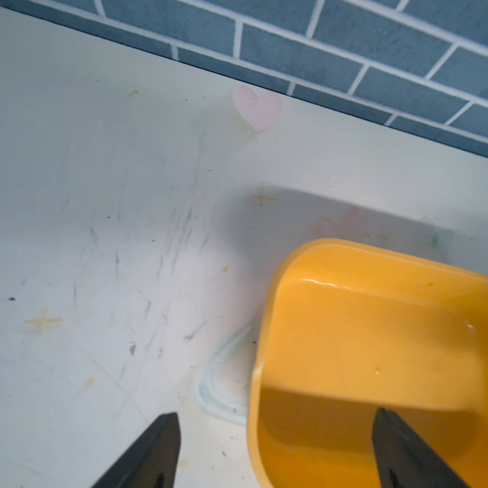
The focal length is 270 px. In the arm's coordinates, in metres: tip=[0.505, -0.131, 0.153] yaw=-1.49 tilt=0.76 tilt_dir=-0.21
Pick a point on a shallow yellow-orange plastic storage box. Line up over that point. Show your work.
Shallow yellow-orange plastic storage box: pixel (427, 339)
Going straight down, the gripper lands at: (231, 370)
Error right in the image ~ 0.193 m
Error up in the image ~ 0.021 m
Image right, in the arm's axes = (cos(yaw), sin(yaw)) = (cos(-1.49), sin(-1.49)) = (0.081, -0.997)
Image up, in the arm's axes = (-sin(yaw), cos(yaw)) = (0.997, 0.081)
Move = error right * image right + error up * image up = 0.193 * (0.081, -0.997) + 0.021 * (0.997, 0.081) = (0.037, -0.191) m
Goal = tip + move = (0.505, -0.131) + (0.037, -0.191) = (0.542, -0.322) m
Length of the move = sqrt(0.037**2 + (-0.191)**2) = 0.195 m
Lined up to begin with (within 0.02 m)? 0.195 >= 0.02, so no
